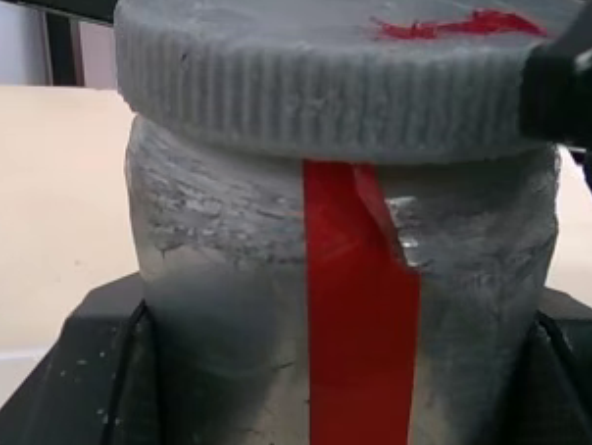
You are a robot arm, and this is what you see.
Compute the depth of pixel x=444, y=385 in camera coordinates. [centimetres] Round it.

Roughly 7 centimetres from the viewpoint.

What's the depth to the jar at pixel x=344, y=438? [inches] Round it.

About 3 inches.

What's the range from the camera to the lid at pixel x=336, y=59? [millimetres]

It's roughly 59 millimetres from the lens.

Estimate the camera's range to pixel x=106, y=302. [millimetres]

83 millimetres.

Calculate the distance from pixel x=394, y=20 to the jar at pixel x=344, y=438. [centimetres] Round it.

I'd say 4 centimetres.

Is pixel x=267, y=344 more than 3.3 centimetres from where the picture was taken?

yes

